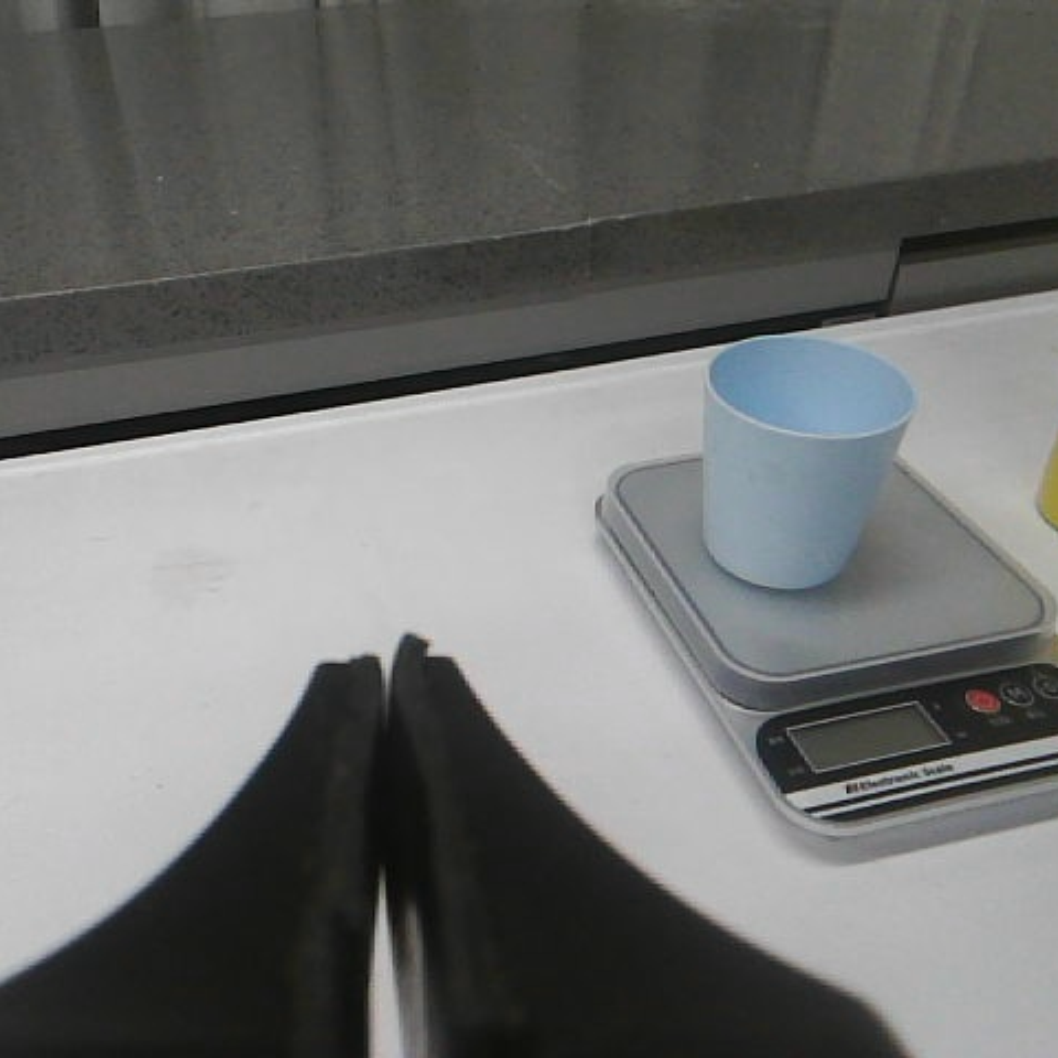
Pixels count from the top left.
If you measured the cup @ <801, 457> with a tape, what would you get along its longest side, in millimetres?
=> 101 millimeters end to end.
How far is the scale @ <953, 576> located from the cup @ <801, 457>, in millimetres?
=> I get 105 millimeters.
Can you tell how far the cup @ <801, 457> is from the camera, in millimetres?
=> Looks like 401 millimeters.
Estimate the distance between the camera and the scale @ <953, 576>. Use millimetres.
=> About 448 millimeters.
